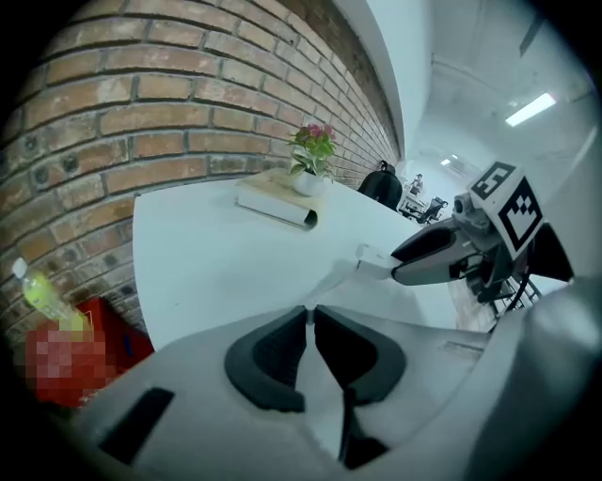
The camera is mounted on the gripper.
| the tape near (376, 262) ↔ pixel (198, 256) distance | 21.5 cm. |
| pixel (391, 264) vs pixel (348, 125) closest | Pixel (391, 264). |
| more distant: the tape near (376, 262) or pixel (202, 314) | The tape near (376, 262). |
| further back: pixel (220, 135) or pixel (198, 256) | Pixel (220, 135). |
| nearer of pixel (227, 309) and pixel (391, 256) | Pixel (227, 309). |
